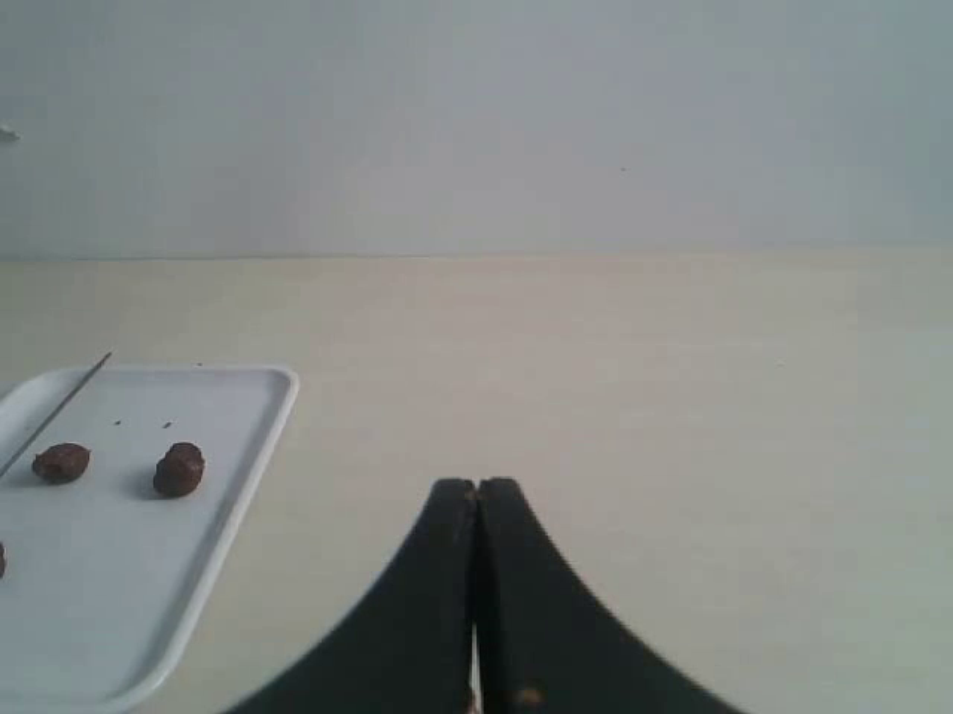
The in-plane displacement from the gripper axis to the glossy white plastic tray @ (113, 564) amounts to 17.8 centimeters to the left and 17.0 centimeters down.
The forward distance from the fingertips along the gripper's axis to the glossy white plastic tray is 20.8 centimeters.
